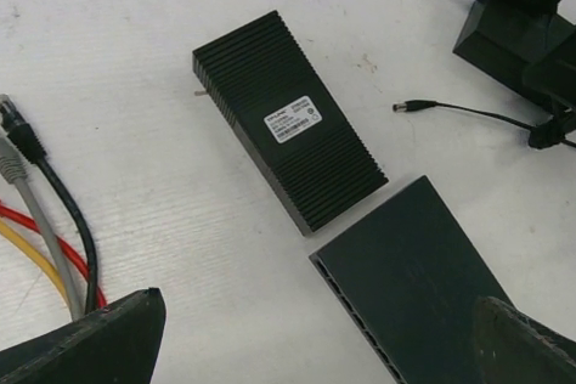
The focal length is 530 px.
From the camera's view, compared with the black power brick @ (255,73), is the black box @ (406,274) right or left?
right
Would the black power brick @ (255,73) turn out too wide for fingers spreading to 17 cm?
nope
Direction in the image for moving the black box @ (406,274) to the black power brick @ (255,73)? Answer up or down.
up
